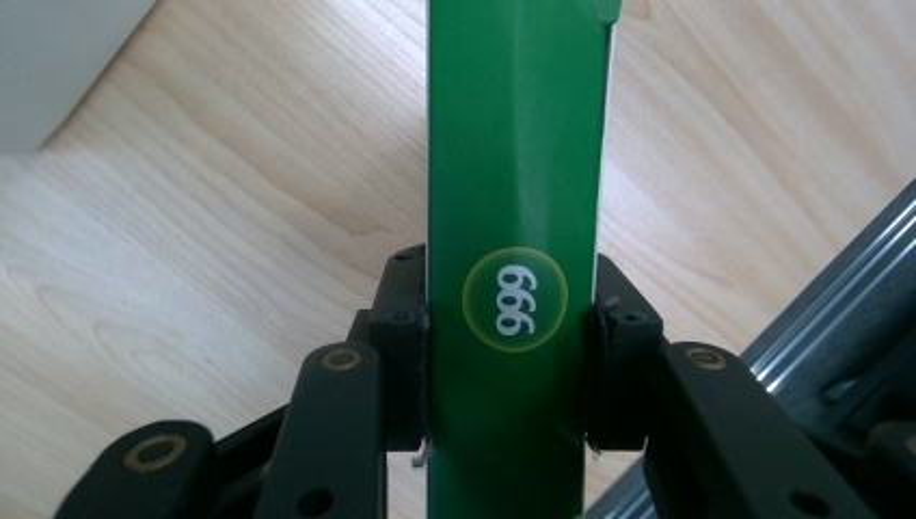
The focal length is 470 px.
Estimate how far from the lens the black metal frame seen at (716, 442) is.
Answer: 0.07 m
